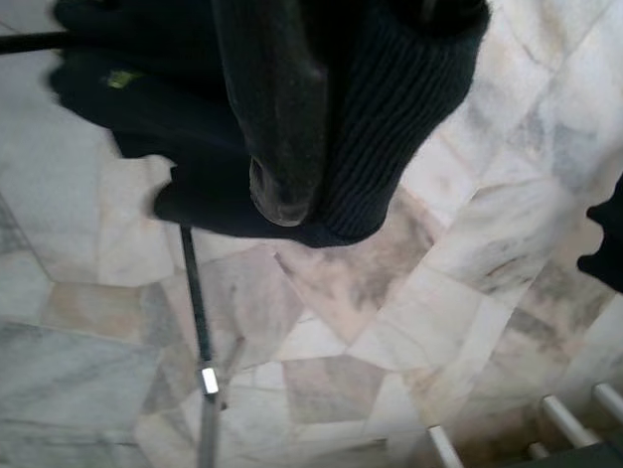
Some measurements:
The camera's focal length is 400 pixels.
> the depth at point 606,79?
805mm
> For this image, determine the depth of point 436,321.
1013mm
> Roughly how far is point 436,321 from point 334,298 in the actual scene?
296mm
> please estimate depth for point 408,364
1066mm
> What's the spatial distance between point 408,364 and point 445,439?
312mm
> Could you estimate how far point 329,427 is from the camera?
1120mm
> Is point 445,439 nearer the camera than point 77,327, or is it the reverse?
Point 77,327
